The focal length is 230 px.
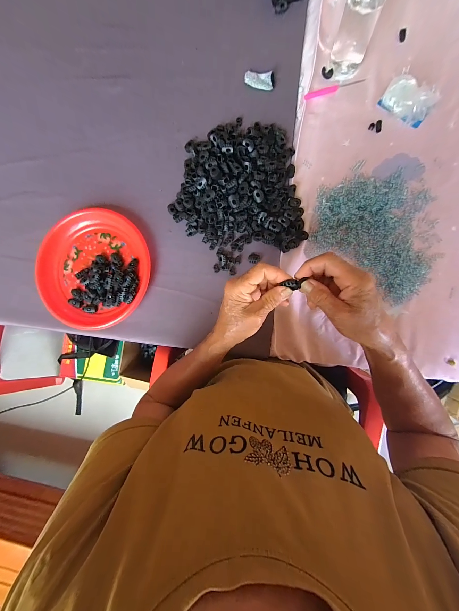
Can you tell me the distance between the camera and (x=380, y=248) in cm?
40.1

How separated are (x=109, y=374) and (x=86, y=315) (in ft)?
1.920

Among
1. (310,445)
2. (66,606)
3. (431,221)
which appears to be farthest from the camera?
(431,221)

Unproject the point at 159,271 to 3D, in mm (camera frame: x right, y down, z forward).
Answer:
(-135, -66, 438)

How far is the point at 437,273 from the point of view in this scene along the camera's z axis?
1.310ft

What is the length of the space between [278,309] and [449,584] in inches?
12.82

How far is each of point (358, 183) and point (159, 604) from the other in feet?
1.792

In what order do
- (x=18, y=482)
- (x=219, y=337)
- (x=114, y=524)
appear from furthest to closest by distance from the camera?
(x=18, y=482) → (x=219, y=337) → (x=114, y=524)

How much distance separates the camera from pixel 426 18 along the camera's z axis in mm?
418

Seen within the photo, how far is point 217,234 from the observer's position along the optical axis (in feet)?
1.384

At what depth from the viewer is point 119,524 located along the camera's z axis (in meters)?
0.164

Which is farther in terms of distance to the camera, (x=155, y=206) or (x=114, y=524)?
(x=155, y=206)

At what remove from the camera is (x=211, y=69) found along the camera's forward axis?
47.1 cm

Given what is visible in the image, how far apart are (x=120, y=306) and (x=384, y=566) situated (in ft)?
1.515

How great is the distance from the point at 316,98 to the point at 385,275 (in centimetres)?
35.6

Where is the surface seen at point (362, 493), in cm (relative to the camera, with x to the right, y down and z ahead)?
(11.0, 15.7, 18.9)

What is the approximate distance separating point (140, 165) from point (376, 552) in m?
0.620

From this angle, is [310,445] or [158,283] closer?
[310,445]

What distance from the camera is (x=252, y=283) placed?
262 millimetres

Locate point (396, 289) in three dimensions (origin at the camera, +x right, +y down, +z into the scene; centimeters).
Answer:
(29.2, -2.8, 39.6)

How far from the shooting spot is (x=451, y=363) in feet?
1.289

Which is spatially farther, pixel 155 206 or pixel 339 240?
pixel 155 206

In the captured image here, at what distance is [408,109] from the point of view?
0.381 metres
